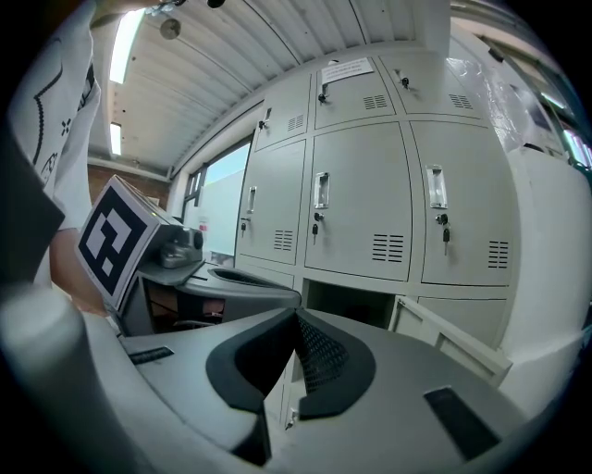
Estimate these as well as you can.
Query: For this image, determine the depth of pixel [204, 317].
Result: 8.2 centimeters
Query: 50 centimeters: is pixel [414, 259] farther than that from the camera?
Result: no
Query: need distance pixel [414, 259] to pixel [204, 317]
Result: 36.2 centimeters
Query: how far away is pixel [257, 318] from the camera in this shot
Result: 8.8 centimeters
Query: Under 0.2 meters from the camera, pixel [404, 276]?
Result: no
